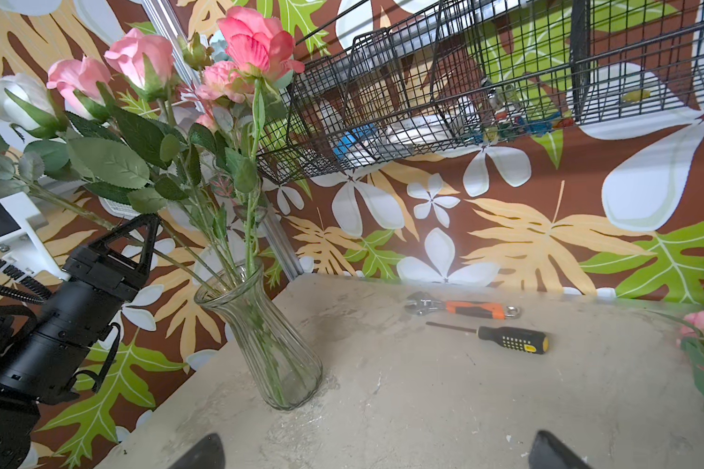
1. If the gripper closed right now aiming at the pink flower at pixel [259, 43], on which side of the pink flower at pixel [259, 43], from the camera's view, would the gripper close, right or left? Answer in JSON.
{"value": "right"}
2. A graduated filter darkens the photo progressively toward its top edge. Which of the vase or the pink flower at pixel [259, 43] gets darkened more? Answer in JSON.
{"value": "the pink flower"}
